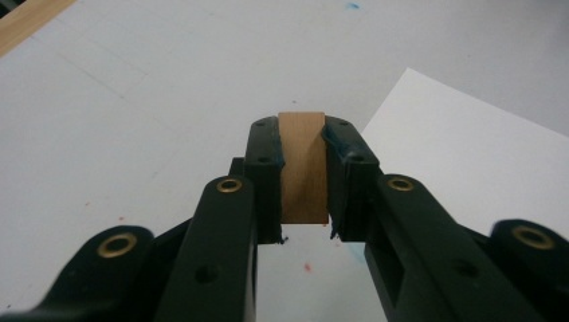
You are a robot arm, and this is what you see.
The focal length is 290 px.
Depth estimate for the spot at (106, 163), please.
Approx. 229mm.
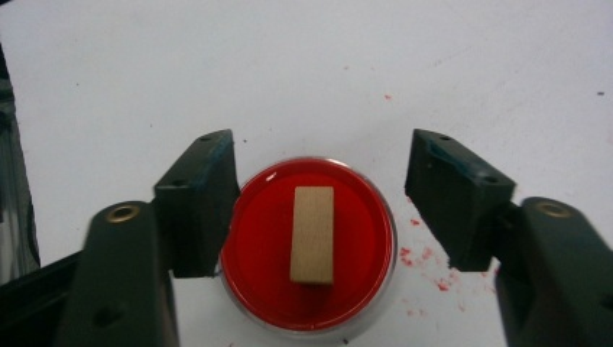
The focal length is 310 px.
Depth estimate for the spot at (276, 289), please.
Approx. 135mm.
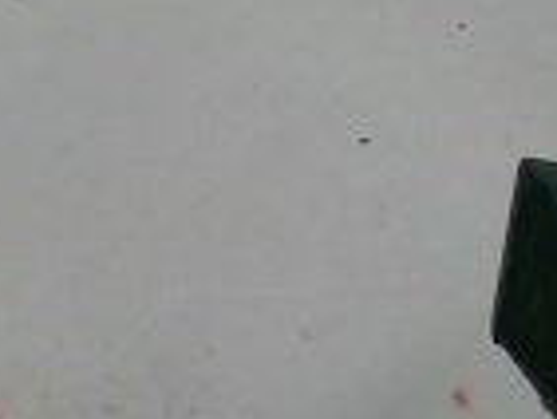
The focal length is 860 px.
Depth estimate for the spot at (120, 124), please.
Approx. 254mm.
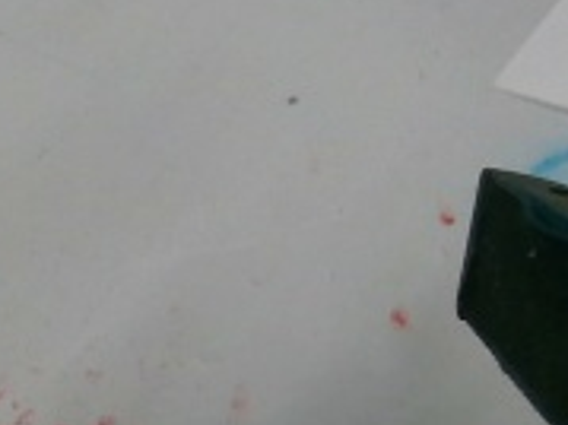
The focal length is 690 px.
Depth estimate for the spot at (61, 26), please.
Approx. 269mm.
